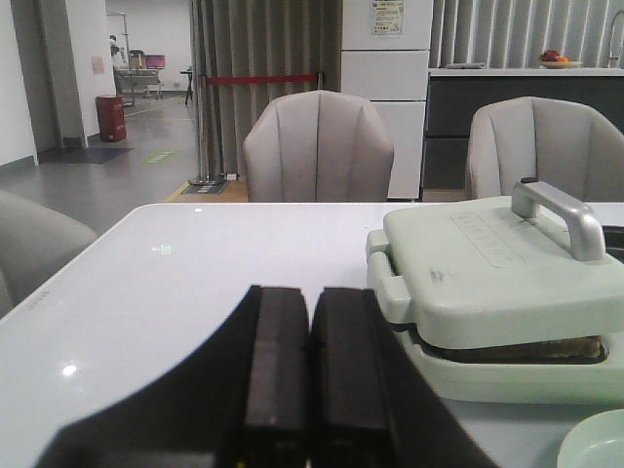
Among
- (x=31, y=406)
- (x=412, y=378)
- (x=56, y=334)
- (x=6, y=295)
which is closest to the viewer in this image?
(x=412, y=378)

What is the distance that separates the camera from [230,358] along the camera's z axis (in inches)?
3.31

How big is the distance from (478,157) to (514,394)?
40.30 inches

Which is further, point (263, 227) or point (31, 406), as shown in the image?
point (263, 227)

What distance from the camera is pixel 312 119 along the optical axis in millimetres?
1601

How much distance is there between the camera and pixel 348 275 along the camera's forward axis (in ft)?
2.066

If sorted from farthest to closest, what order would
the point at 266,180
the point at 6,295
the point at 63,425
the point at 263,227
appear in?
the point at 266,180
the point at 263,227
the point at 6,295
the point at 63,425

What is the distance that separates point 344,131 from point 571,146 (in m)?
0.667

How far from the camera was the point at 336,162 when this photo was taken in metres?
1.608

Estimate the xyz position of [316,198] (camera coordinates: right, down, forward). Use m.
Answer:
(0.013, -0.049, 1.661)

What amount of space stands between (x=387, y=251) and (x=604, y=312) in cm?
20.5

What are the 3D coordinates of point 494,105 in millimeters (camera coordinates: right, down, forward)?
(516, -302, 1363)

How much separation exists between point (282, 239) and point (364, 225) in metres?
0.148

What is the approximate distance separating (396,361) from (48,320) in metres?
0.544

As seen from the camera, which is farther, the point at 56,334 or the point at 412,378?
the point at 56,334

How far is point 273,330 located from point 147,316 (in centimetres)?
48.1

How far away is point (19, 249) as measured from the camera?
693 mm

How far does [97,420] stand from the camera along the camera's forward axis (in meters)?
0.065

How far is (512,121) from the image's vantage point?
1.368 meters

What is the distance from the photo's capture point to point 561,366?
348mm

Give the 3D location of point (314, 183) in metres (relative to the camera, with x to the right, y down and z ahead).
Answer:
(0.006, -0.099, 1.648)

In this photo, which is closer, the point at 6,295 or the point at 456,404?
the point at 456,404

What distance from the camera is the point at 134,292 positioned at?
1.935 ft
